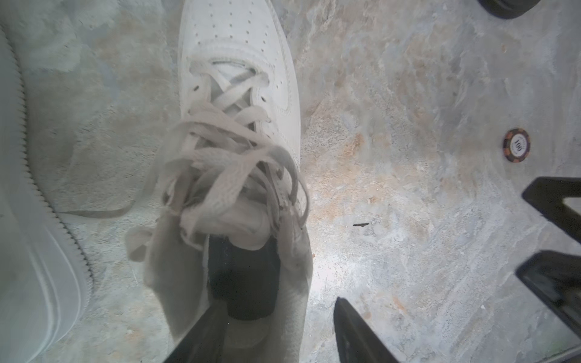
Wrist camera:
- the shoe located at (239,62) alignment move from the gripper axis (millimeters; count right and up as positive): [-29, 98]
- the shoe located at (239,62) ahead of fingertips along the gripper's axis (millimeters): 97
